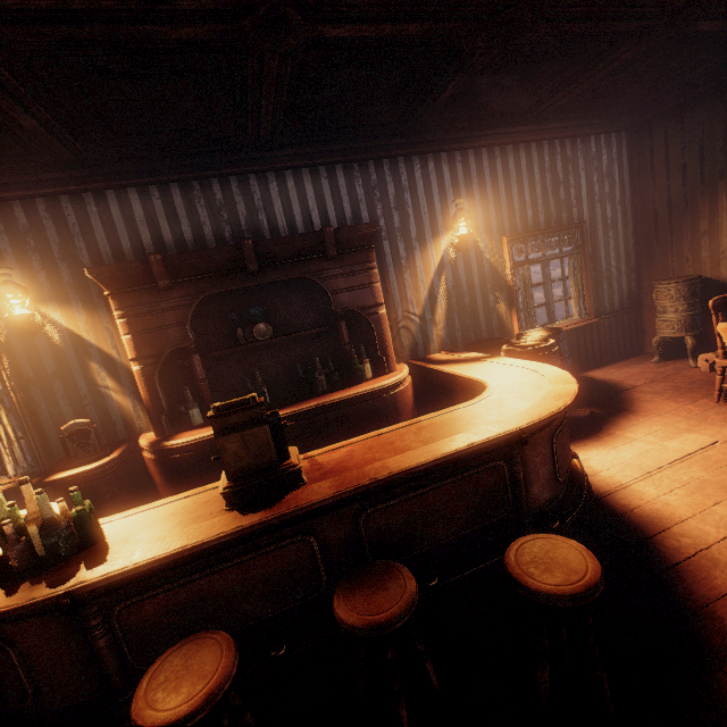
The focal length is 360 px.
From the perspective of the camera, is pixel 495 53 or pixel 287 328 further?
pixel 287 328

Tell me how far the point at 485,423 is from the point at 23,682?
2.98m

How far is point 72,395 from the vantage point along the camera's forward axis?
4.16 meters

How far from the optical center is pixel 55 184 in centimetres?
384

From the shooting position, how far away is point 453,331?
18.0 ft

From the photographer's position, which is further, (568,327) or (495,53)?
(568,327)

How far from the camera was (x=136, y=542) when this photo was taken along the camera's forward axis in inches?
79.8

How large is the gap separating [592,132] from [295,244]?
5.15 metres

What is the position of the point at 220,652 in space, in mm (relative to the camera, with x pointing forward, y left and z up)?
(1555, 610, -1236)

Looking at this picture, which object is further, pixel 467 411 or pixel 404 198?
pixel 404 198

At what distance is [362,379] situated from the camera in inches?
181

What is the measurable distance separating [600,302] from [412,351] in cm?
360

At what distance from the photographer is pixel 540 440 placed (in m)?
2.64

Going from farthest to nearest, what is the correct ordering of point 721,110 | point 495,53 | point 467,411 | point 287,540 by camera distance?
point 721,110
point 495,53
point 467,411
point 287,540

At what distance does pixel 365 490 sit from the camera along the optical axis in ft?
7.46

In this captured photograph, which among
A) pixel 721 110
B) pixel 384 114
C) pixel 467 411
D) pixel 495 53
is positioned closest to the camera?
pixel 467 411

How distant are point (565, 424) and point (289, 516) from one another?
224 centimetres

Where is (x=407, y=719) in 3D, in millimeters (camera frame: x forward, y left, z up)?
(1643, -198, -1609)

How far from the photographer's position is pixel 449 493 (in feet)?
7.86

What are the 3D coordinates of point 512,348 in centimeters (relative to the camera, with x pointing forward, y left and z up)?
(466, -192, 20)

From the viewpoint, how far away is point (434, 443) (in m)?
2.44

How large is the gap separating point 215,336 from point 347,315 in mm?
1696

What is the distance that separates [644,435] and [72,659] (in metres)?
4.96
